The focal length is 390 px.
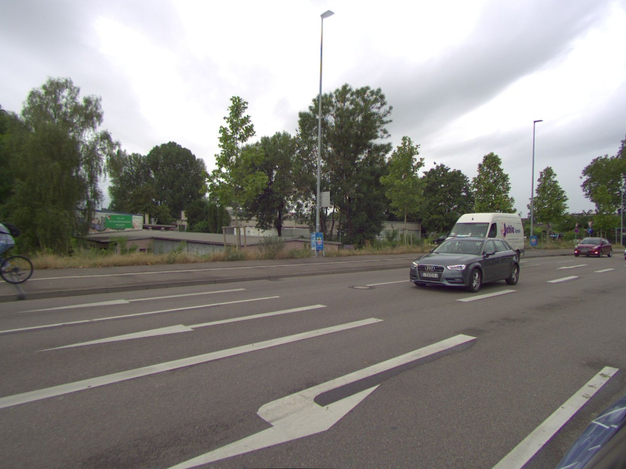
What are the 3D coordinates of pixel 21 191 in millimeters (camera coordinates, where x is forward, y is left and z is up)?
(31880, 24891, 3549)

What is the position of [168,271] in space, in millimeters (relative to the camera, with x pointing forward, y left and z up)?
(12355, 4679, -1167)

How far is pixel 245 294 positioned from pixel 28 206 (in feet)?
115

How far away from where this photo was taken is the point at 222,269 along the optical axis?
1342 centimetres

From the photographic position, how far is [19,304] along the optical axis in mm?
7705

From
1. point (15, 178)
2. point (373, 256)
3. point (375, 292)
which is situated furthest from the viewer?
point (15, 178)

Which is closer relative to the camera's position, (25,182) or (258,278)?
(258,278)

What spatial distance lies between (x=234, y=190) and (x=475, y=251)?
10.9 meters

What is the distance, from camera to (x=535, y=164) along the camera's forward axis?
38952 mm

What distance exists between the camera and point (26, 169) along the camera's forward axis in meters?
30.5

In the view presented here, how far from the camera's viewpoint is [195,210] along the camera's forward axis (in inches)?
2962

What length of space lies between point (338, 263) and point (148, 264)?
7746 millimetres

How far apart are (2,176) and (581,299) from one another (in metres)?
40.9

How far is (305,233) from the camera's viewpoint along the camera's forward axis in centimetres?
5863

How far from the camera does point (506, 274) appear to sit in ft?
38.6

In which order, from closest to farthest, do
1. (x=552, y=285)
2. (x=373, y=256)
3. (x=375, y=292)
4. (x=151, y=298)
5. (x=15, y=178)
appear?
(x=151, y=298) < (x=375, y=292) < (x=552, y=285) < (x=373, y=256) < (x=15, y=178)

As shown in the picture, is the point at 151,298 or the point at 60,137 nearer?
the point at 151,298

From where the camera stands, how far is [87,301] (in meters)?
8.09

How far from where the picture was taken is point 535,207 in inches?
1537

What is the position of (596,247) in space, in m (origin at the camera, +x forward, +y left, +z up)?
(30.44, -21.32, -0.90)

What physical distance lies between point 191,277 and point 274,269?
3.44 metres

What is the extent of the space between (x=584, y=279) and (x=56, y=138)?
37.7 m
